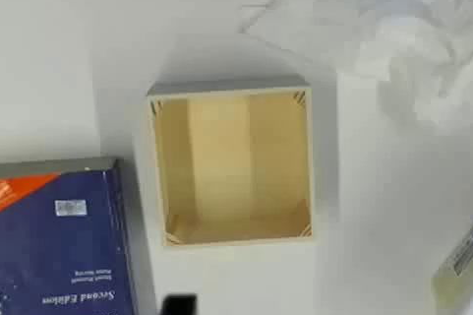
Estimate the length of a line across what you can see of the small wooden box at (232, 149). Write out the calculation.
Real span: about 13.9 cm
Endpoints: (228, 81), (238, 242)
Span in pixels = sqrt((238 - 228)^2 + (242 - 81)^2) = 161 px
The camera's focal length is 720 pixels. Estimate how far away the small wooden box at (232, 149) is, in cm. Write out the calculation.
Depth = focal length * real span / span in pixels = 720 * 13.9 / 161 = 62.2 cm
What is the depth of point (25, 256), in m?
0.623
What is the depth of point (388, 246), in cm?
68.7
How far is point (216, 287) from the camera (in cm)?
69.3
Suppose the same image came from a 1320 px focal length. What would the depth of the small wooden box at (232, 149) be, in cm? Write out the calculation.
Depth = focal length * real span / span in pixels = 1320 * 13.9 / 161 = 114.0 cm
